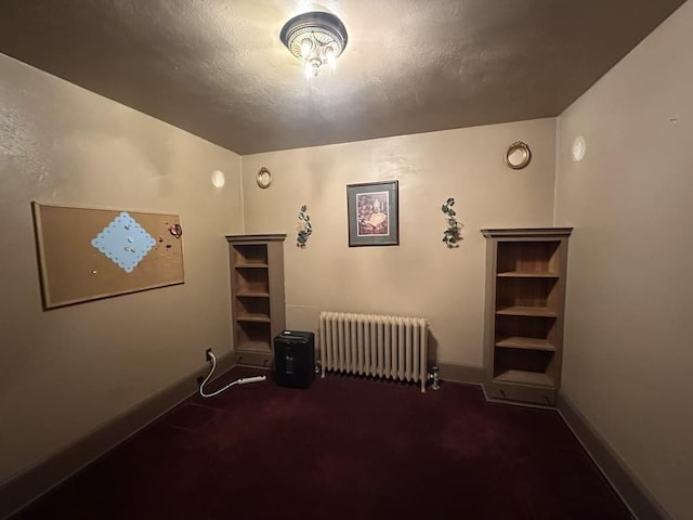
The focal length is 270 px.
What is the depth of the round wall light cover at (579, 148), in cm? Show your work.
Edge pixels: (578, 136), (578, 161)
Real span ≈ 18.7 cm
Span in pixels = 161 − 136 = 25 px
Depth = focal length × real span / span in pixels = 270 × 18.7 / 25 = 202.0 cm
